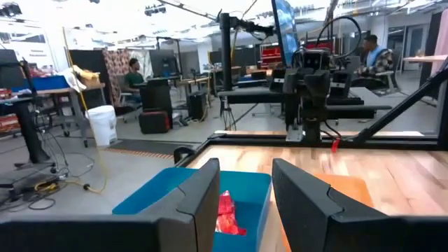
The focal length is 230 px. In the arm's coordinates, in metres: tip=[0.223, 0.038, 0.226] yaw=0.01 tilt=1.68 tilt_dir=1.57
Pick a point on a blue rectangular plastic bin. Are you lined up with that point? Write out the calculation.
Blue rectangular plastic bin: pixel (248, 185)
Where the gripper would land if lowered straight down: below the image
Error right in the image ≈ 0.022 m
Error up in the image ≈ 0.337 m
Image right, in the arm's axes = (cos(yaw), sin(yaw)) = (cos(0.01), sin(0.01)) = (1.000, 0.010)
Image up, in the arm's axes = (-sin(yaw), cos(yaw)) = (-0.010, 1.000)
Move = error right × image right + error up × image up = 0.022 × (1.000, 0.010) + 0.337 × (-0.010, 1.000) = (0.019, 0.337) m
Goal = tip + move = (0.223, 0.038) + (0.019, 0.337) = (0.242, 0.375) m
Length of the move = √(0.019² + 0.337²) = 0.338 m
Lined up (within 0.02 m)? 0.338 ≥ 0.02, so no
